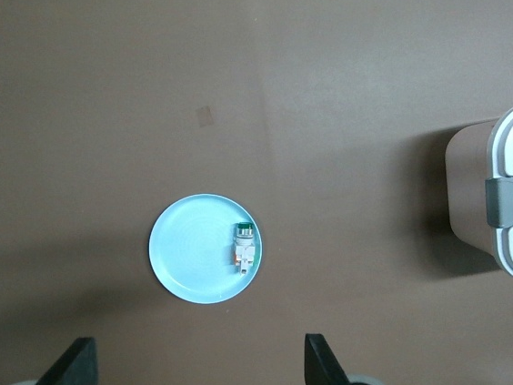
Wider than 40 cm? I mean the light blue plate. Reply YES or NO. NO.
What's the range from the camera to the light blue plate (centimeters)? 58.6
